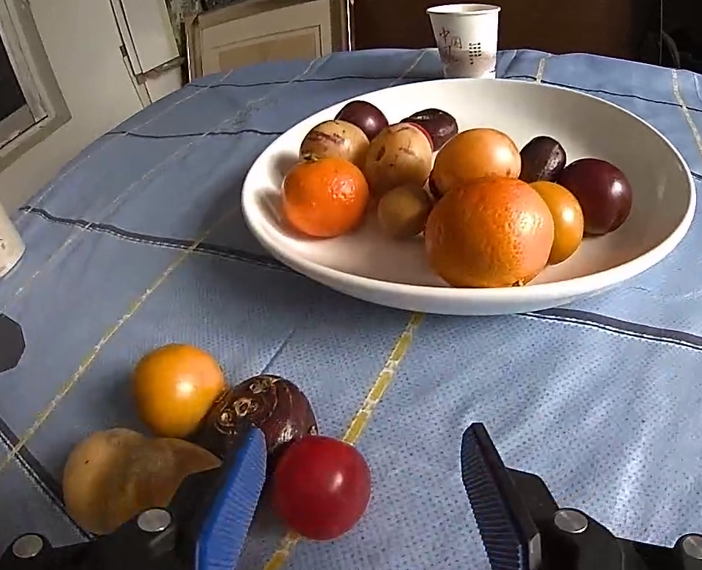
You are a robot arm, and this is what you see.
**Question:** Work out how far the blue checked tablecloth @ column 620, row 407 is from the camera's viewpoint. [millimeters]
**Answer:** 144

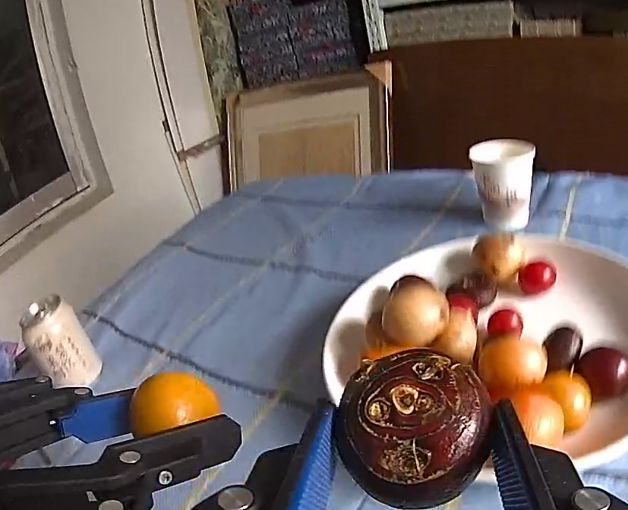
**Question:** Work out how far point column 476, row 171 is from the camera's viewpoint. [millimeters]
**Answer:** 480

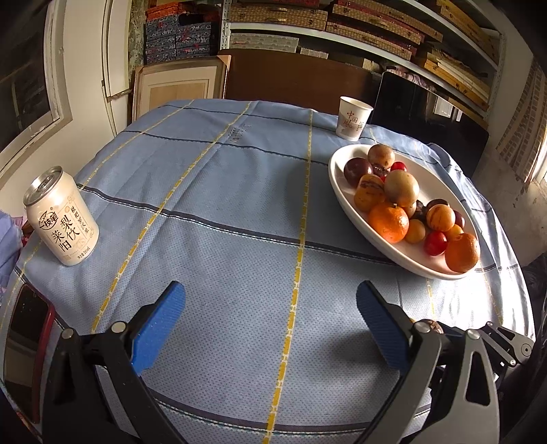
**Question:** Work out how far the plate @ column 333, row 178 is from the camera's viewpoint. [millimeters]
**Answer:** 224

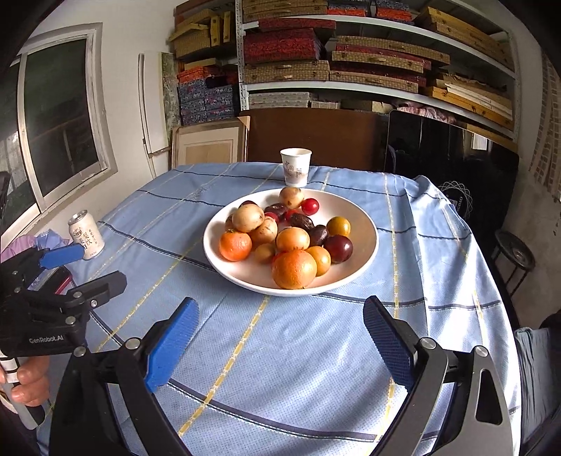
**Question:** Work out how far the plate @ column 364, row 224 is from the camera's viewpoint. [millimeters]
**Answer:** 324

